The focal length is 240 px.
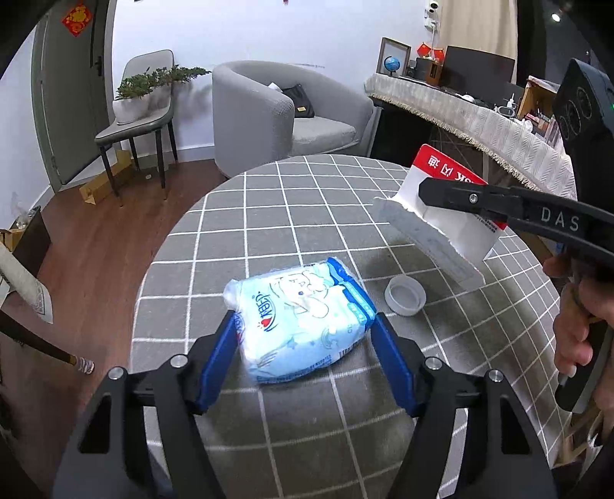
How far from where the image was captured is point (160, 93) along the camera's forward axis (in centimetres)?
88.6

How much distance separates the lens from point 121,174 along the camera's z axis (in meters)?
1.10

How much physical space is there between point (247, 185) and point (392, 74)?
1628 millimetres

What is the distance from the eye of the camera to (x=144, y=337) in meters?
0.12

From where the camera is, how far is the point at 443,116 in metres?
0.81

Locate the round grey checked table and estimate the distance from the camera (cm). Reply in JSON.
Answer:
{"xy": [307, 214], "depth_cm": 22.0}

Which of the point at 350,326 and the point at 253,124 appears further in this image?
the point at 253,124

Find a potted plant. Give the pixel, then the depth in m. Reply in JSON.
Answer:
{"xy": [141, 111], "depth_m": 0.825}

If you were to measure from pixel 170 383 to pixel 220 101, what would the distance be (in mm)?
1054

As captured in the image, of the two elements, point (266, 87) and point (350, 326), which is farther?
point (266, 87)

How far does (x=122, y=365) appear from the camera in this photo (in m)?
0.50

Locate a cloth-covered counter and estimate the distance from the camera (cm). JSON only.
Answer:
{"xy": [480, 123], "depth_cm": 63.3}

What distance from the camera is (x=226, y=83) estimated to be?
2.333 feet

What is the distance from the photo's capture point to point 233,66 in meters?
0.84

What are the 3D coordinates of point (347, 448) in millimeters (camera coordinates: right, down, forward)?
(22, 100, 90)

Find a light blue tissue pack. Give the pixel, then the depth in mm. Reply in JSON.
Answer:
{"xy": [302, 319], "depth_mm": 102}

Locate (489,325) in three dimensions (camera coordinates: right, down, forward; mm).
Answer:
(158, 61, 150)

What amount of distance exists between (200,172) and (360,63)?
4.200ft

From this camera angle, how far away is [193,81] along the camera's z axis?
3.342 ft

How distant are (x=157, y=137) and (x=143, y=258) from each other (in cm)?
58.1

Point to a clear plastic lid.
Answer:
(405, 295)

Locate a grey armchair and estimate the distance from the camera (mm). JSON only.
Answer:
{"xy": [280, 119], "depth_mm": 674}

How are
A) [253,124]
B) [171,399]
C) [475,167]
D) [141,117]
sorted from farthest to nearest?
1. [475,167]
2. [141,117]
3. [253,124]
4. [171,399]
